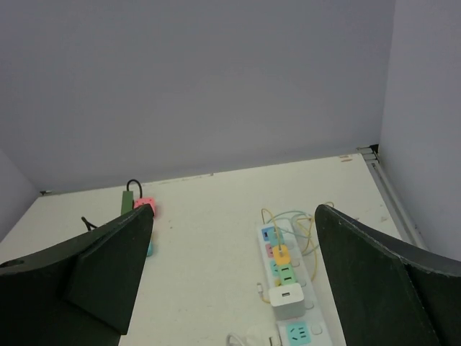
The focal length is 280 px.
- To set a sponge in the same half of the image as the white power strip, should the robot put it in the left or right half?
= right
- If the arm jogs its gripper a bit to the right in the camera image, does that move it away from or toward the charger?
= toward
